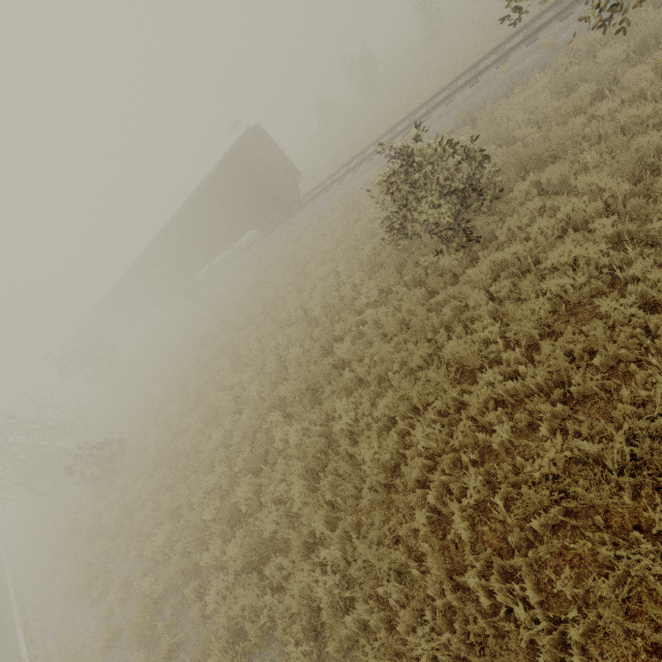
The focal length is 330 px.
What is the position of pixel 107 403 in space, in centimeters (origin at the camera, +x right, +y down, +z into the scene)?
(-1759, 573, 2600)

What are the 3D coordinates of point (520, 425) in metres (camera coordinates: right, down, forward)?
(2.80, 1.39, 4.88)

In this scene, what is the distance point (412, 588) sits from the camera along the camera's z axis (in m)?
4.67

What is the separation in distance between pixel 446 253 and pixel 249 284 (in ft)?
41.6

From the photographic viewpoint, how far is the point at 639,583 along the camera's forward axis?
3.34m

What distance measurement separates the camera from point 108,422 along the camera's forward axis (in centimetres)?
2147

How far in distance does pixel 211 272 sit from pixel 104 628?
23.4m

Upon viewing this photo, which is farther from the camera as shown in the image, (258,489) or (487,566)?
(258,489)

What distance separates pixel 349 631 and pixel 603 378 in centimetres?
505

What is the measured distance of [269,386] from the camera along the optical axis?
10164mm

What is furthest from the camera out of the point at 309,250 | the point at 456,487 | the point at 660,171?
the point at 309,250

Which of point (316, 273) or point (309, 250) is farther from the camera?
point (309, 250)

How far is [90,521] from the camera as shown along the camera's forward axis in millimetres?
13125

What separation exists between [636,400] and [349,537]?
15.5 ft

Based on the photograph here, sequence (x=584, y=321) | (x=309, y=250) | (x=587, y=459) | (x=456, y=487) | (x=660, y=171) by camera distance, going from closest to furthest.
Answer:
(x=587, y=459), (x=456, y=487), (x=584, y=321), (x=660, y=171), (x=309, y=250)

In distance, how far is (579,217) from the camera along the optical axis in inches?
244

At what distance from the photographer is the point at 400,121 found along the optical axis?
16594 mm

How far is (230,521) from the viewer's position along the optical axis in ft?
26.9

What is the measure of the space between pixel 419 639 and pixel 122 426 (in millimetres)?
19697

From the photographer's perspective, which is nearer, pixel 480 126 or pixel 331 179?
pixel 480 126

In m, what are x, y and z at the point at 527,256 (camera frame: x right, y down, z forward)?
(3.80, -1.45, 6.41)

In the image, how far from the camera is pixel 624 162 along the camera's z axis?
238 inches

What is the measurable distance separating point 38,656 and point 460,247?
16.9 m
